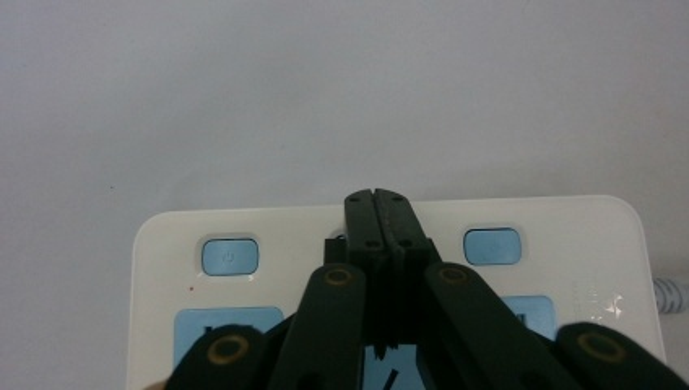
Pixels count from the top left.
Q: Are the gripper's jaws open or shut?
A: Shut, tips together
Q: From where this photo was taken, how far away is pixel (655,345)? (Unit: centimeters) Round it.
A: About 11 centimeters
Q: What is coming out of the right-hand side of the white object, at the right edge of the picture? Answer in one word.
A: Cable
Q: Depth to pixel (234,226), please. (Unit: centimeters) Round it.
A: About 11 centimeters
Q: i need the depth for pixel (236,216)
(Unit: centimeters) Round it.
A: About 12 centimeters
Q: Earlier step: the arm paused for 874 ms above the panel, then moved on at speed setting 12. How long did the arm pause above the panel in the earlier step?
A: 874 ms
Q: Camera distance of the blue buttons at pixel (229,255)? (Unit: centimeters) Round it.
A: About 11 centimeters
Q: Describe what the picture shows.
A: A black robot gripper is held over a white device with rounded corners, light blue buttons and a grey cord, resting on a plain pale surface.
